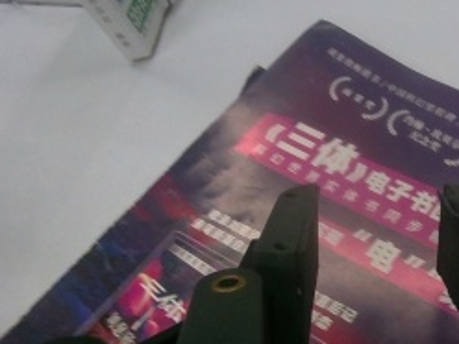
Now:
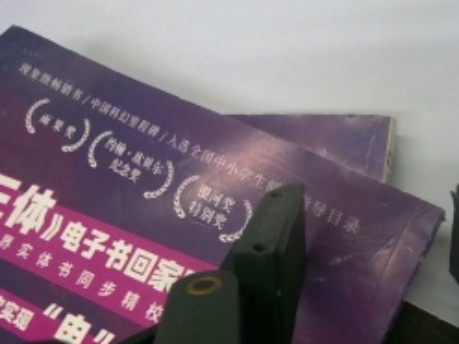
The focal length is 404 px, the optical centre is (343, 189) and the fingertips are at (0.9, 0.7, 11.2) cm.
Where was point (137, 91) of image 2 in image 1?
[432, 86]
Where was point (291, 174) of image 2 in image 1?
out of view
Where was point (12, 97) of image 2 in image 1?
[319, 71]
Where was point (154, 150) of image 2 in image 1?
[452, 131]
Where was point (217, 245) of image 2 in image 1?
out of view
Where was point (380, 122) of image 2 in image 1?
out of view
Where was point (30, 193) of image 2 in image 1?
[334, 144]
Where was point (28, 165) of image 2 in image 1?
[332, 123]
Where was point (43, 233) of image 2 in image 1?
[348, 176]
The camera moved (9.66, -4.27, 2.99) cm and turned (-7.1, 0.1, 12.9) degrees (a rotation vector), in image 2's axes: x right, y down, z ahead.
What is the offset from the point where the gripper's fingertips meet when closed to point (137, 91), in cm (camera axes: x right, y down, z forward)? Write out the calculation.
Match in image 1: (432, 86)
Lens distortion: small
Without the rotation = (432, 86) rotated by (7.1, -0.1, -12.9) degrees = (403, 13)
Parallax in x = 403 - 137 = 266 px
Pixels from centre = 403 - 343 = 60 px
Depth = (focal length × move right - pixels from centre × move ahead) / parallax = (404 × 9.66 - 60 × 2.99) / 266 = (3902.64 - 179.4) / 266 = 3723.24 / 266 = 14.0 cm
Right of the camera = (x - centre x) × depth / focal length = (137 - 343) × 14.0 / 404 = -7.1 cm
Down from the camera = (y - centre y) × depth / focal length = (91 - 189) × 14.0 / 404 = -3.4 cm
From the fingertips = (right, down, depth) - fingertips = (-7.1, -3.4, 14.0) - (0.9, 0.7, 11.2) = (-8.0, -4.1, 2.8) cm
Between the fingers? no
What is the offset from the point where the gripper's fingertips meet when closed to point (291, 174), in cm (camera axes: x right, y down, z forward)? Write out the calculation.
Match in image 1: out of view, so can't triangulate
Depth by eye ≈ 10.0 cm
Right of the camera = (x - centre x) × depth / focal length = (291 - 343) × 10.0 / 404 = -1.3 cm
Down from the camera = (y - centre y) × depth / focal length = (174 - 189) × 10.0 / 404 = -0.4 cm
From the fingertips = (right, down, depth) - fingertips = (-1.3, -0.4, 10.0) - (0.9, 0.7, 11.2) = (-2.2, -1.1, -1.2) cm
Between the fingers? maybe
